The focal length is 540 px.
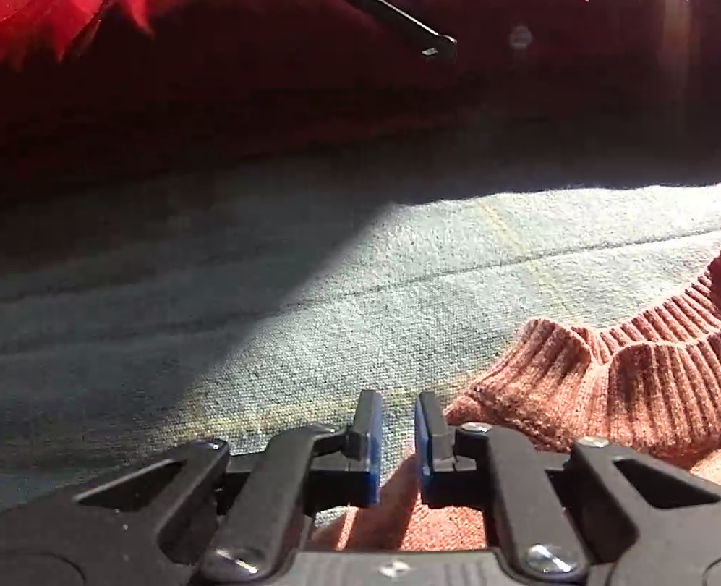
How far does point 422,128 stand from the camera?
360 mm

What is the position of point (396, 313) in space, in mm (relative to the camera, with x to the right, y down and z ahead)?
(15, 9, 227)

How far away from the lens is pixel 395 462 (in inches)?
6.41

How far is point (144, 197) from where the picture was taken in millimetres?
300

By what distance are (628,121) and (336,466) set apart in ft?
1.32

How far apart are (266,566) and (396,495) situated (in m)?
0.09

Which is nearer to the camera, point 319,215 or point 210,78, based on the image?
point 319,215

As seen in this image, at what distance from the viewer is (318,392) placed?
197 millimetres

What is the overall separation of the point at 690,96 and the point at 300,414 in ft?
1.61

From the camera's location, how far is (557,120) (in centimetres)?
38.4

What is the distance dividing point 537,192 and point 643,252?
74 millimetres

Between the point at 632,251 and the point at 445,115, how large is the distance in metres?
0.17

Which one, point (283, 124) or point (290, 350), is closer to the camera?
point (290, 350)

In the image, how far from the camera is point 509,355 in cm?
19.4

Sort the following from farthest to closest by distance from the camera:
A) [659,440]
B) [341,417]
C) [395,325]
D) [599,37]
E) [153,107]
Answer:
[599,37], [153,107], [395,325], [341,417], [659,440]

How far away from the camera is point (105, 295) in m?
0.24

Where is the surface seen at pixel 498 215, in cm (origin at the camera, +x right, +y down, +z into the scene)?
(7.4, -4.1, 28.3)

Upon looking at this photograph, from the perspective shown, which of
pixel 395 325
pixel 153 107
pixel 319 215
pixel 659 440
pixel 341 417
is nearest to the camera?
pixel 659 440

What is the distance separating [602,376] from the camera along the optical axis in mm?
182

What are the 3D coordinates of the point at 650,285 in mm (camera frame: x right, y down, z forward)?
(142, -3, 239)

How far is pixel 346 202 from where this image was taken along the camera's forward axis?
0.29 meters

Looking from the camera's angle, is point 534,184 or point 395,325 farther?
point 534,184

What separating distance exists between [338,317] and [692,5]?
1.531 feet
